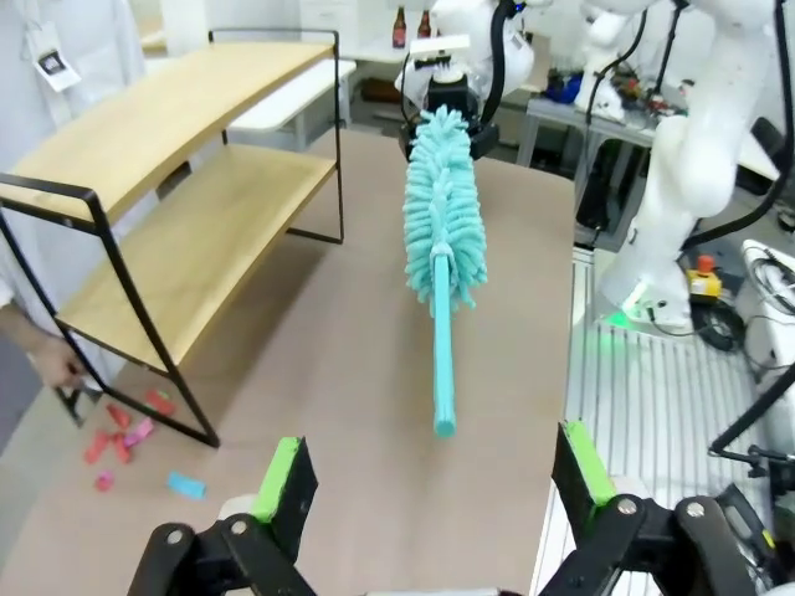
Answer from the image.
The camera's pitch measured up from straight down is 43 deg.
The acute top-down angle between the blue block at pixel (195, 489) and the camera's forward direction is 80 deg.
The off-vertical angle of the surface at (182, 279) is 89 deg.
